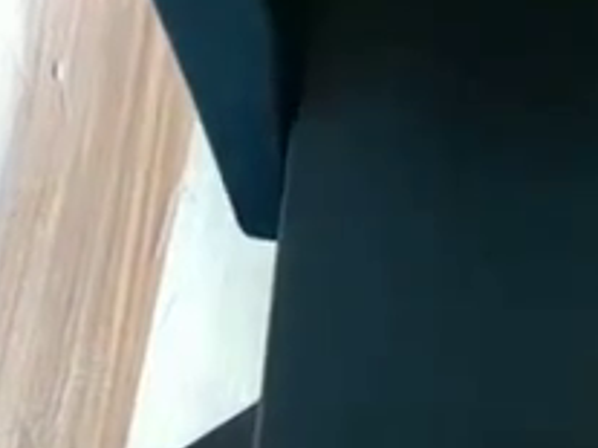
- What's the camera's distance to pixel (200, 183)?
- Around 14.1 cm
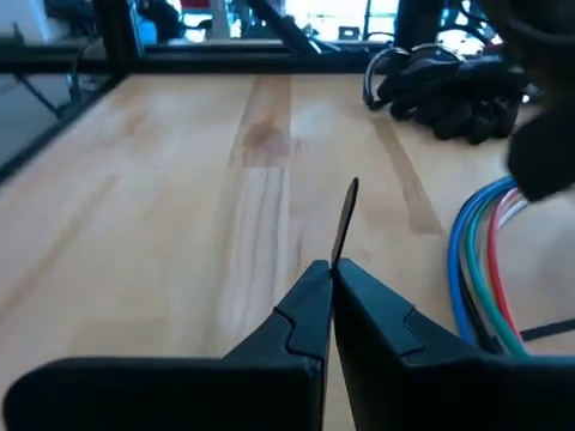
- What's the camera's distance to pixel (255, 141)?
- Around 32.3 cm
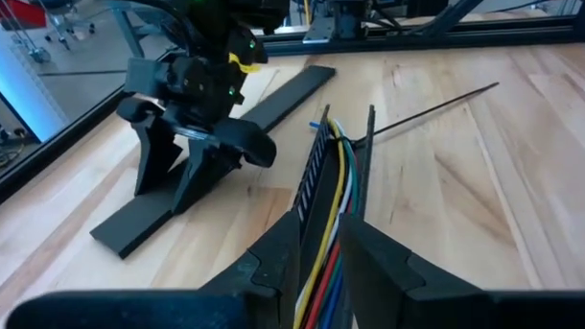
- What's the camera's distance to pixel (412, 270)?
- Around 6.5 cm
